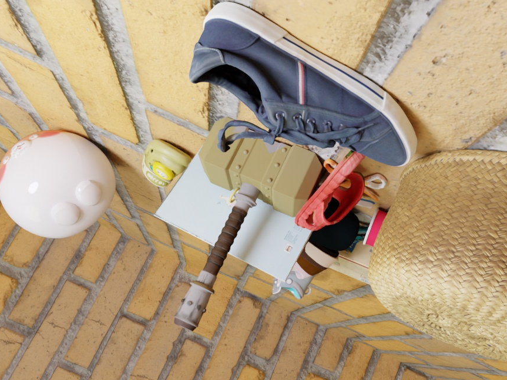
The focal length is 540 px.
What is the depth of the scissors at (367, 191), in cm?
87.4
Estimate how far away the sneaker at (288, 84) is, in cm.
62.9
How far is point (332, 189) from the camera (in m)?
0.783
